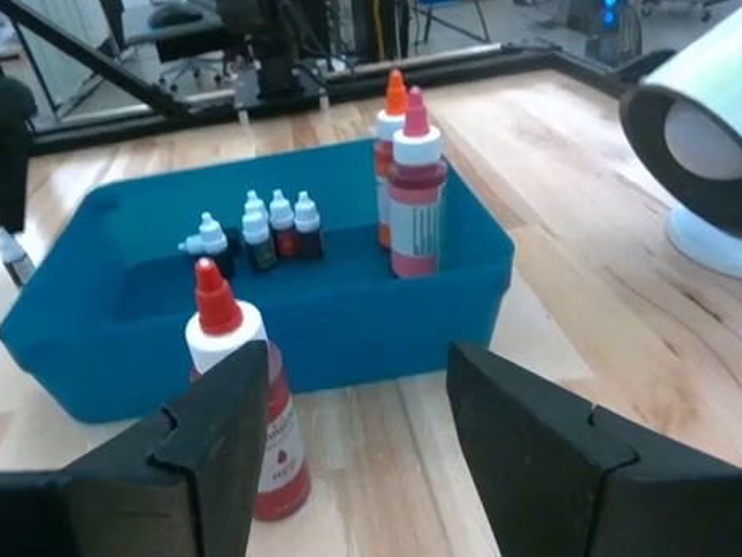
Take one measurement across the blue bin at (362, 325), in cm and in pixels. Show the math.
Actual size ≈ 25.5 cm
Edges: (3, 321), (509, 237)
Size in pixels = √((509 - 3)² + (321 - 237)²) = 513 px
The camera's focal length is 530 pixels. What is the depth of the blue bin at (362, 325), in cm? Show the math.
Distance = focal length · actual size / size in pixels = 530 · 25.5 / 513 = 26.3 cm
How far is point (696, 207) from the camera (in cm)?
31.7
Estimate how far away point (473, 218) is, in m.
0.296
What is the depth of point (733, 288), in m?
0.302
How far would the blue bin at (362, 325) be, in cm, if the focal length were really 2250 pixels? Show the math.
Distance = focal length · actual size / size in pixels = 2250 · 25.5 / 513 = 111.8 cm
